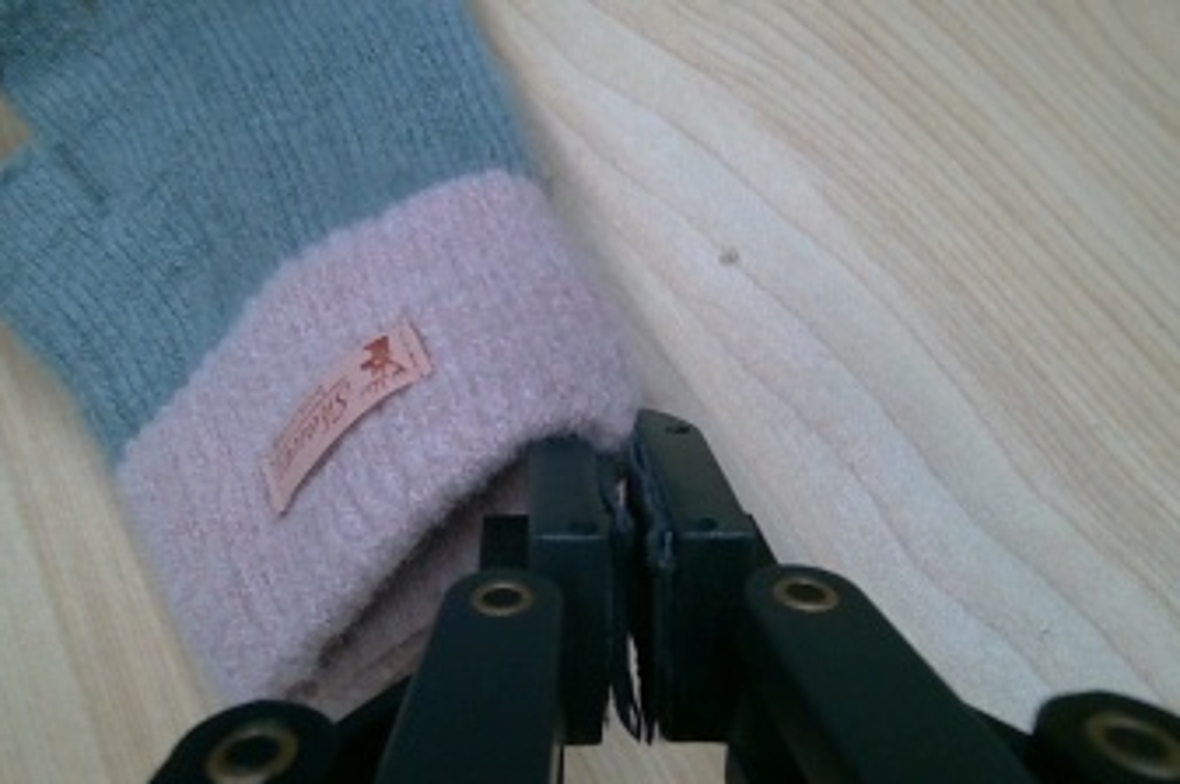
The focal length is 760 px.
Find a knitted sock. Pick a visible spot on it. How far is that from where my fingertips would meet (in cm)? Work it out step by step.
Where the fingertips would meet: pixel (605, 464), depth ~ 11.2 cm
Knitted sock: pixel (264, 197), depth ~ 15.0 cm
Ahead = object depth - fingertip depth = 15.0 - 11.2 = 3.8 cm
Right of the fingertips ~ -6.4 cm
Down from the fingertips ~ -5.0 cm
Distance = sqrt(ahead**2 + right**2 + down**2) = sqrt(3.8**2 + (-6.4)**2 + (-5.0)**2) = 9.0 cm
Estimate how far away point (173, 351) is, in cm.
13.3
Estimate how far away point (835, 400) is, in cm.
14.9
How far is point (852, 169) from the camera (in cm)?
16.5
